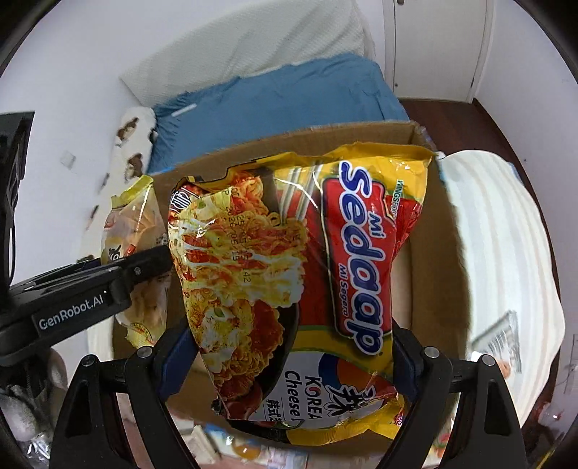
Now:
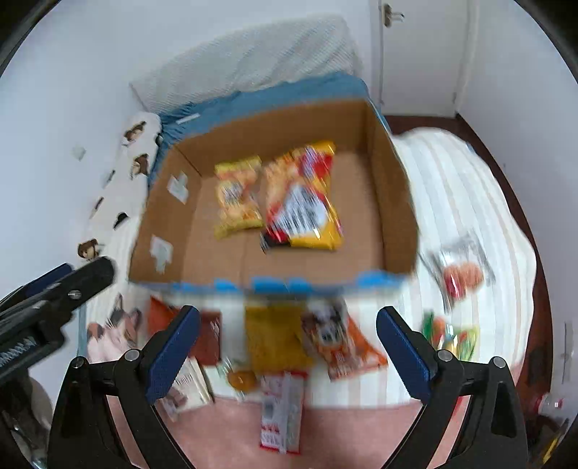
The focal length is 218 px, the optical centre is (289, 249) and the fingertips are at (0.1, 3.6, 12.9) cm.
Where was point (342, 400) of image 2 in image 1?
out of view
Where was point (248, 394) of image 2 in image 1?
[253, 460]
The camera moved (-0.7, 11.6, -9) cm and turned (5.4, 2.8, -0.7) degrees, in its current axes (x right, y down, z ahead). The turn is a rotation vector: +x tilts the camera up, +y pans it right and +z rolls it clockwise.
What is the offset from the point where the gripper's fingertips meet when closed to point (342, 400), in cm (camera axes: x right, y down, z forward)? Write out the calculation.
Same point in image 1: out of view, so can't triangulate
Depth ≈ 23.4 cm
Right of the camera ≈ 7.1 cm
Down from the camera ≈ 20.2 cm
Offset = (right, down, depth) - fingertips = (7.1, 20.2, 23.4) - (0.1, 3.6, 12.9) = (7.0, 16.6, 10.5) cm
Between the fingers? no
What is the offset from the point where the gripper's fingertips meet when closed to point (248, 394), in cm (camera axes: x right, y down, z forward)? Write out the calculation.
Same point in image 1: (253, 460)
Lens distortion: too large to triangulate
Depth ≈ 26.6 cm
Right of the camera ≈ -6.1 cm
Down from the camera ≈ 21.3 cm
Offset = (right, down, depth) - fingertips = (-6.1, 21.3, 26.6) - (0.1, 3.6, 12.9) = (-6.2, 17.7, 13.7) cm
Between the fingers? no
